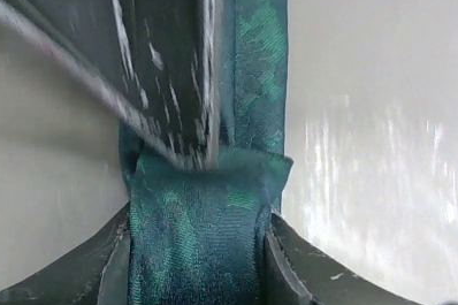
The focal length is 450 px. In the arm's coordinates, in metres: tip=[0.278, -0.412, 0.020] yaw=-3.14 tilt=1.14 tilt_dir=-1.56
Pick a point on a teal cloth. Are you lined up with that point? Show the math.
Teal cloth: pixel (199, 225)
Going straight down, the gripper lands at: (199, 211)
Error right in the picture ≈ 0.001 m
Error up in the picture ≈ -0.009 m
Picture right, in the arm's axes = (cos(yaw), sin(yaw)) = (cos(-3.14), sin(-3.14)) = (-1.000, -0.002)
Picture up, in the arm's axes = (-sin(yaw), cos(yaw)) = (0.002, -1.000)
Move = error right × picture right + error up × picture up = 0.001 × (-1.000, -0.002) + (-0.009) × (0.002, -1.000) = (-0.001, 0.009) m
New position = tip + move = (0.278, -0.412) + (-0.001, 0.009) = (0.277, -0.403) m
Length of the move = √((-0.001)² + 0.009²) = 0.009 m
Lined up (within 0.02 m)? 0.009 < 0.02, so yes
